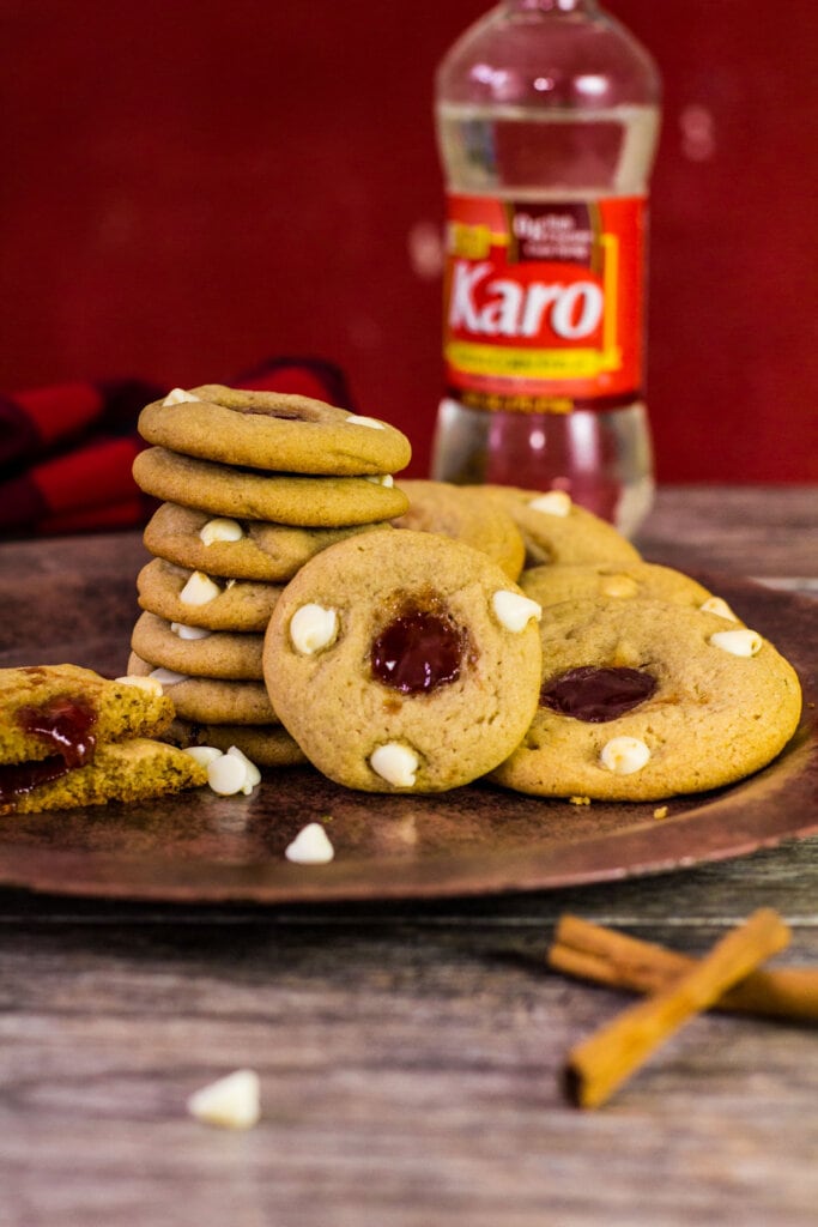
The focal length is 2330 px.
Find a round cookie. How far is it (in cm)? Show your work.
Pixel: (652, 703)
Endpoints: (533, 720), (799, 685)
Apparent size = sqrt((799 - 533)^2 + (720 - 685)^2) = 268 px
Physical size: about 6.8 cm
Depth = focal length * physical size / apparent size = 2330 * 6.8 / 268 = 59.1 cm
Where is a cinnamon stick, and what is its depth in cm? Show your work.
Pixel: (668, 1011)
Endpoints: (568, 1092), (781, 920)
Apparent size = sqrt((781 - 568)^2 + (1092 - 920)^2) = 274 px
Physical size: about 5.5 cm
Depth = focal length * physical size / apparent size = 2330 * 5.5 / 274 = 46.8 cm
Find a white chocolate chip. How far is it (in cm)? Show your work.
Pixel: (228, 1101)
Endpoints: (188, 1111), (259, 1093)
Apparent size = sqrt((259 - 188)^2 + (1111 - 1093)^2) = 73 px
Physical size: about 1.5 cm
Depth = focal length * physical size / apparent size = 2330 * 1.5 / 73 = 47.9 cm
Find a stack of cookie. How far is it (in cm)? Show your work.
Pixel: (243, 543)
Endpoints: (185, 745), (291, 396)
Apparent size = sqrt((291 - 185)^2 + (745 - 396)^2) = 365 px
Physical size: about 9.5 cm
Depth = focal length * physical size / apparent size = 2330 * 9.5 / 365 = 60.6 cm
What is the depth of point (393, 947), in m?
0.521
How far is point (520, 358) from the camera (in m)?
0.838
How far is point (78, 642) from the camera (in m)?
0.723
